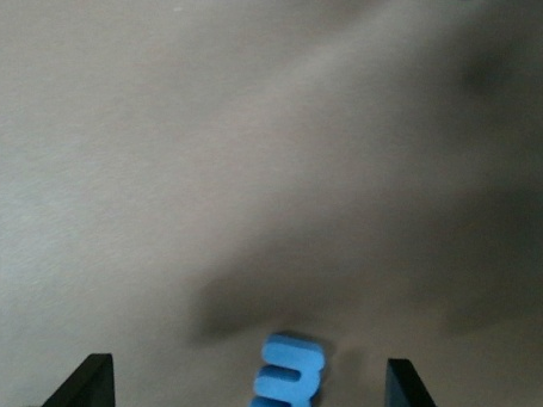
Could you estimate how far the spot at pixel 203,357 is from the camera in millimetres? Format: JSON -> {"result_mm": 181}
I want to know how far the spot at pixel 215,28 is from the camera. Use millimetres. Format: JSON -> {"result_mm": 167}
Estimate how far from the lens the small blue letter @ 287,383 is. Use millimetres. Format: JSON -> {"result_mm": 176}
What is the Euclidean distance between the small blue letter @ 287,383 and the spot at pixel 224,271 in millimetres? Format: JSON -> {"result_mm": 49}
